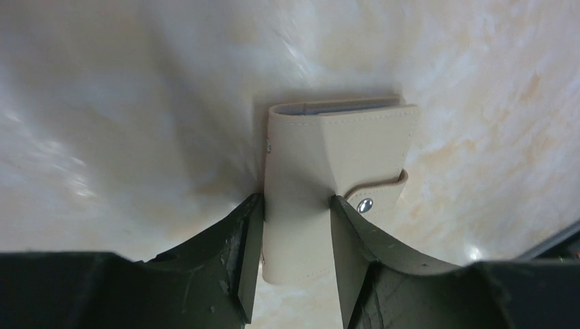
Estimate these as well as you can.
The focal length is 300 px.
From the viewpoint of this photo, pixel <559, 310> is 2.9cm away.
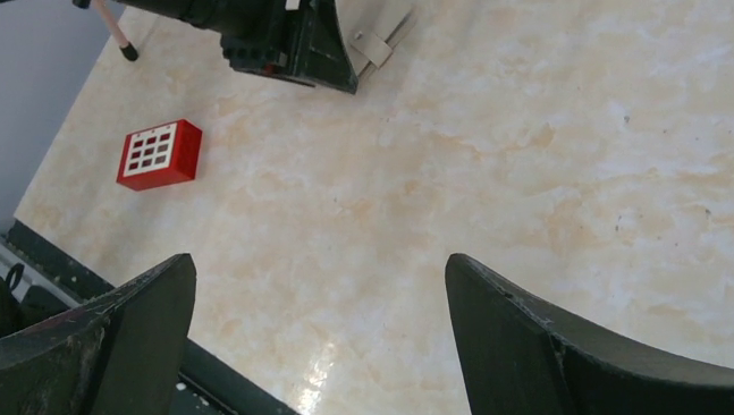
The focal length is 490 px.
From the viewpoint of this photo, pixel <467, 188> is 40.3cm away.
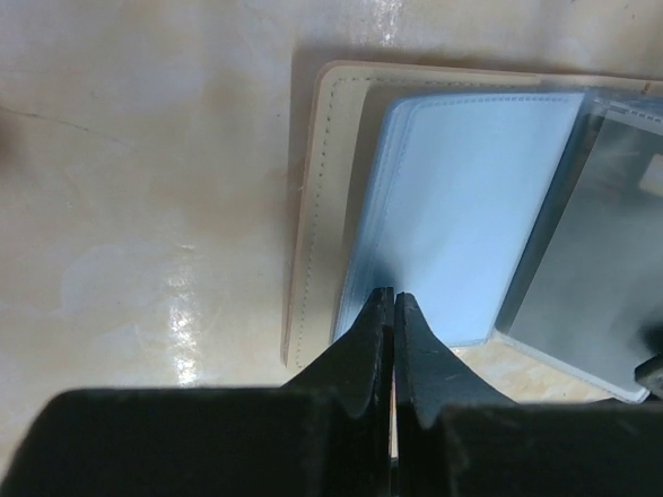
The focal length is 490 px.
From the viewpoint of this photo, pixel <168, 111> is 10.7cm away.
